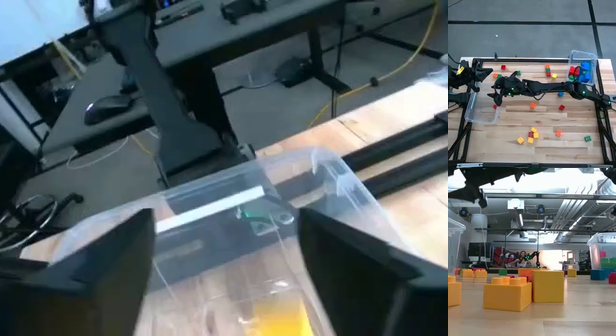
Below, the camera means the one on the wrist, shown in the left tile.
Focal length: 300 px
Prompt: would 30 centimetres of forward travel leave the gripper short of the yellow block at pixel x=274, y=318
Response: No.

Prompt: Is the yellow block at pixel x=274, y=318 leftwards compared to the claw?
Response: No.

